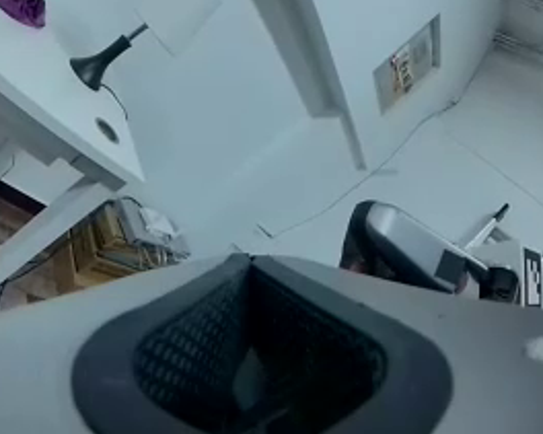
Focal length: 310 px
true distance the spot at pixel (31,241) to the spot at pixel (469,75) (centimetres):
273.9
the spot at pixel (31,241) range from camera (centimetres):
59.4
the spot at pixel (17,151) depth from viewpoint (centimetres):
91.1
